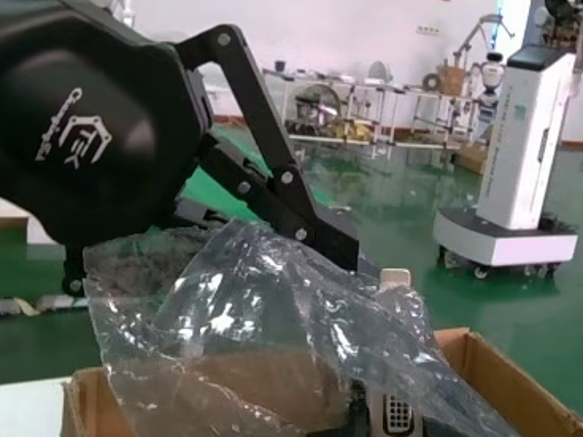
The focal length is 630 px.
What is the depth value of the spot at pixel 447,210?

346.9 cm.

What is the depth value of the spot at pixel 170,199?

23.2 cm.

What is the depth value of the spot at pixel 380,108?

637.8 cm.

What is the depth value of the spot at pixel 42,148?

21.1 cm.

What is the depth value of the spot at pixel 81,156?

21.5 cm.

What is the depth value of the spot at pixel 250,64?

21.9 cm.

